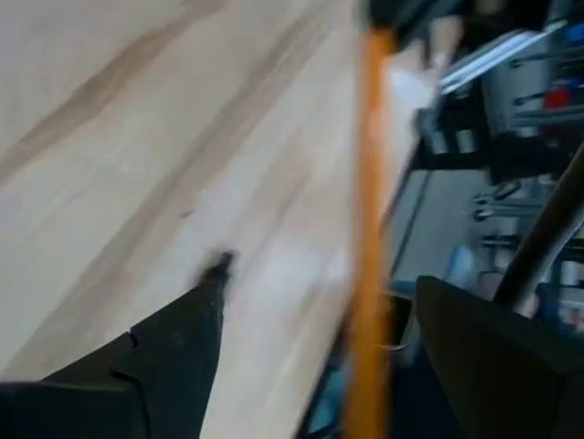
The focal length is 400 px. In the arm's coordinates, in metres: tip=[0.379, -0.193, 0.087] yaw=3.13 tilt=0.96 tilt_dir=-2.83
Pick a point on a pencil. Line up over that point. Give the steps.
Pencil: at (376, 217)
Where the gripper would land: (131, 256)
Gap right in the picture ≈ -0.004 m
Gap up in the picture ≈ 0.022 m
Picture right, in the arm's axes = (cos(yaw), sin(yaw)) = (cos(3.13), sin(3.13)) = (-1.000, 0.012)
Picture up, in the arm's axes = (-sin(yaw), cos(yaw)) = (-0.012, -1.000)
Move = gap right * picture right + gap up * picture up = -0.004 * (-1.000, 0.012) + 0.022 * (-0.012, -1.000) = (0.004, -0.022) m
Target = tip + move = (0.379, -0.193) + (0.004, -0.022) = (0.383, -0.215) m
Length of the move = sqrt(0.004^2 + (-0.022)^2) = 0.022 m
Lined up to begin with (within 0.02 m)? 0.022 >= 0.02, so no
